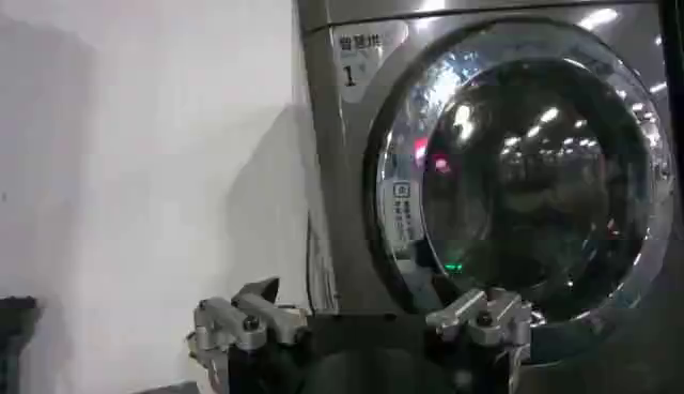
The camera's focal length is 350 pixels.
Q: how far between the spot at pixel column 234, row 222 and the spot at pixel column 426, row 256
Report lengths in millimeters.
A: 953
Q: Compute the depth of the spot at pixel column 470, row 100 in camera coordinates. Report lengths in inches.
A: 23.9
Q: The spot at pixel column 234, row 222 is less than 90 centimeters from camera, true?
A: nope
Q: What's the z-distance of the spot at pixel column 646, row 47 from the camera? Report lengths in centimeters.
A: 64.7
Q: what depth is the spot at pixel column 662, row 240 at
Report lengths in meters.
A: 0.579
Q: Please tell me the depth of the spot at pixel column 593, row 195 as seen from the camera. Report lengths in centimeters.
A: 63.0
